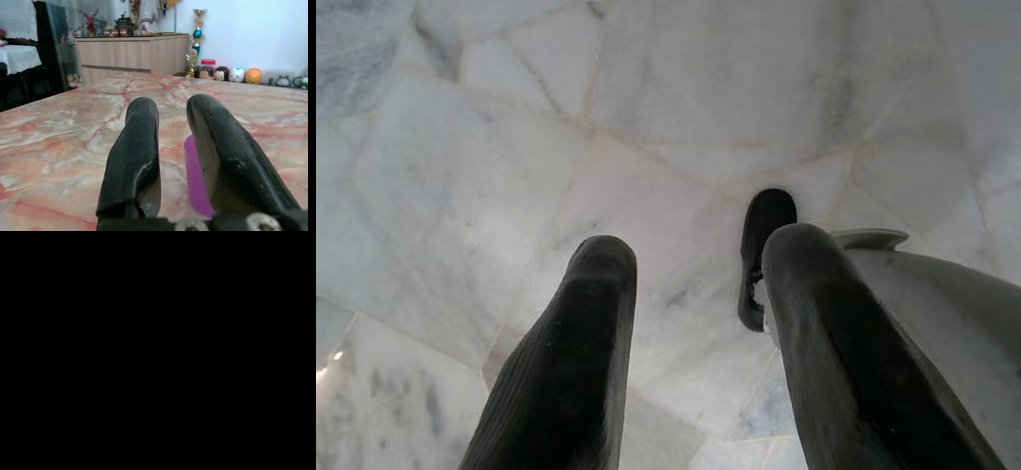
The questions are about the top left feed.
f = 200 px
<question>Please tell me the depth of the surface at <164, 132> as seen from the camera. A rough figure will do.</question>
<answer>41 centimetres</answer>
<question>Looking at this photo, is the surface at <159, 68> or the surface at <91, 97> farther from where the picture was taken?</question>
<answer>The surface at <159, 68></answer>
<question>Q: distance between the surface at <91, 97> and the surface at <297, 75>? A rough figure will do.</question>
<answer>130 centimetres</answer>
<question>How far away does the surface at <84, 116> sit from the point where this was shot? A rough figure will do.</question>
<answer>50 centimetres</answer>
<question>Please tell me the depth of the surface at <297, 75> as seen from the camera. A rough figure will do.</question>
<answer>123 centimetres</answer>
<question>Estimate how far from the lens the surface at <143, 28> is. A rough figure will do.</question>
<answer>131 centimetres</answer>
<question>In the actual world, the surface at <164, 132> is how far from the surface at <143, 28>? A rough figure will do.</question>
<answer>109 centimetres</answer>
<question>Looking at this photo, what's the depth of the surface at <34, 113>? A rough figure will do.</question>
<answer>52 centimetres</answer>
